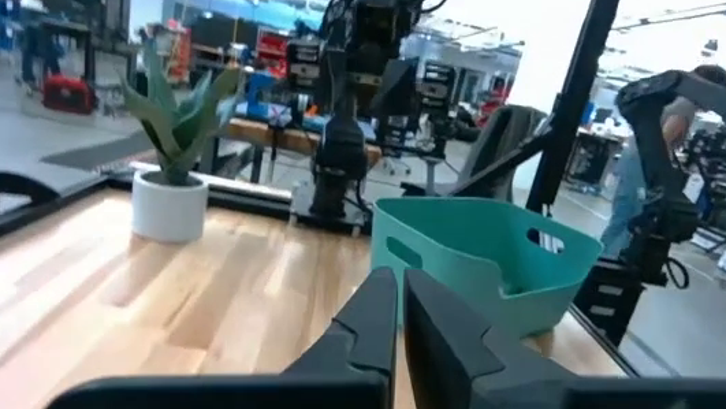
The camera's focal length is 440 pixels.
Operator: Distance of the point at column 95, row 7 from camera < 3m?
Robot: No
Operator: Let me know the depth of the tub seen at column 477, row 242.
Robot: 0.660m
